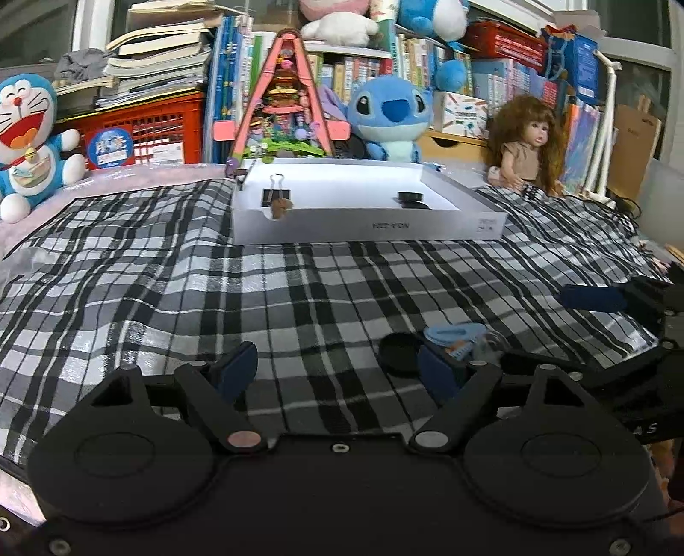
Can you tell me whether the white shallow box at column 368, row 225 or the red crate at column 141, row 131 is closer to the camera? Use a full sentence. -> In the depth comparison of the white shallow box at column 368, row 225 and the red crate at column 141, row 131, the closer one is the white shallow box.
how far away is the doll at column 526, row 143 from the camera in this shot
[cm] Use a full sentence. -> The doll at column 526, row 143 is at a depth of 56.3 cm.
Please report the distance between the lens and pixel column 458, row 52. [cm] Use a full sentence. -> Pixel column 458, row 52 has a depth from the camera of 58.0 cm.
